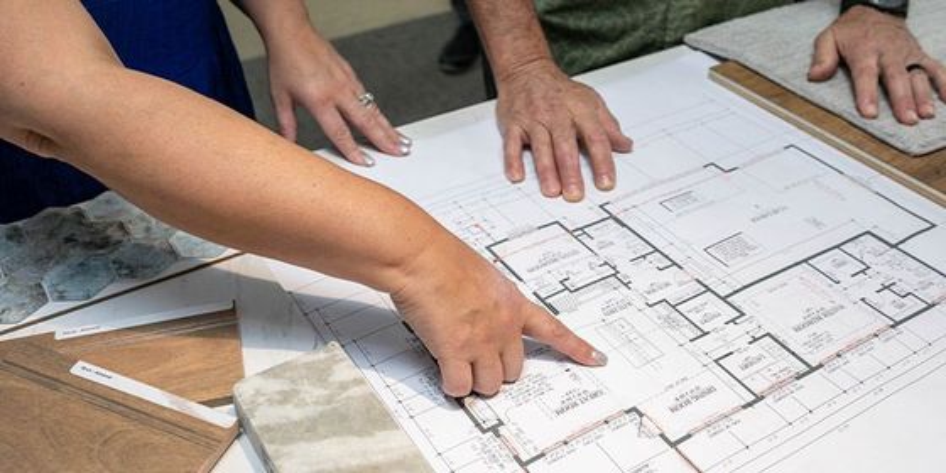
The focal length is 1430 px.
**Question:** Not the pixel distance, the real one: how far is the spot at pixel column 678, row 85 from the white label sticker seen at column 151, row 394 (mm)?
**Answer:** ~648mm

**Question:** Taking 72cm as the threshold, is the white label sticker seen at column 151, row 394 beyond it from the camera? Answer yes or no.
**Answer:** yes

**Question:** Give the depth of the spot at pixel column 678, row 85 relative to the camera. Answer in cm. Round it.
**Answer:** ~144cm

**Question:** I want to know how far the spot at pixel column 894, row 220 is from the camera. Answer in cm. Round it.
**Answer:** ~124cm

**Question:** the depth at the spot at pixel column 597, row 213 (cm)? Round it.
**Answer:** ~125cm

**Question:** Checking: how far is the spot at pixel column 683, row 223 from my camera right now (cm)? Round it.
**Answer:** ~123cm

